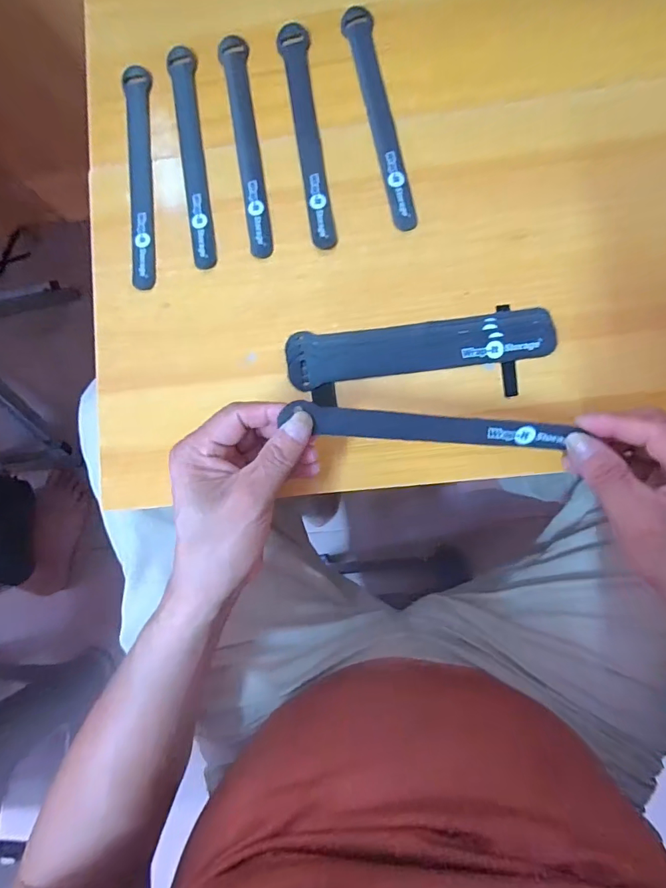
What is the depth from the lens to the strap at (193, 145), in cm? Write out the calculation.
Opposite edges: (180, 46), (203, 269)
True size parallel to the image plane ≈ 19.2 cm
Size in the image = √((203 − 180)² + (269 − 46)²) = 224 px
Focal length ≈ 440 px
Distance = focal length × true size / size in the image = 440 × 19.2 / 224 = 37.7 cm
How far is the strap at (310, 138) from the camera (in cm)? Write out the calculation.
Opposite edges: (291, 23), (321, 250)
True size parallel to the image plane ≈ 19.1 cm
Size in the image = √((321 − 291)² + (250 − 23)²) = 229 px
Distance = focal length × true size / size in the image = 440 × 19.1 / 229 = 36.7 cm
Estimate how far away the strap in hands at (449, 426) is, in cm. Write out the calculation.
Opposite edges: (278, 416), (566, 442)
True size parallel to the image plane ≈ 18.8 cm
Size in the image = √((566 − 278)² + (442 − 416)²) = 289 px
Distance = focal length × true size / size in the image = 440 × 18.8 / 289 = 28.6 cm
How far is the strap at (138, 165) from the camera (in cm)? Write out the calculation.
Opposite edges: (135, 65), (141, 291)
True size parallel to the image plane ≈ 19.6 cm
Size in the image = √((141 − 135)² + (291 − 65)²) = 226 px
Distance = focal length × true size / size in the image = 440 × 19.6 / 226 = 38.2 cm
